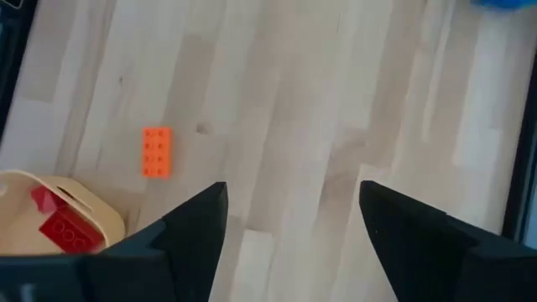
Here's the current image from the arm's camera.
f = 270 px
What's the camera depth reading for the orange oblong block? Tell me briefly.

The depth of the orange oblong block is 0.345 meters.

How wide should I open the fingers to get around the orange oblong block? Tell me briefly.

The estimated width of the orange oblong block is 0.035 meters.

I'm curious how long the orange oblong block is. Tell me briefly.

From one end to the other, the orange oblong block is roughly 0.063 meters.

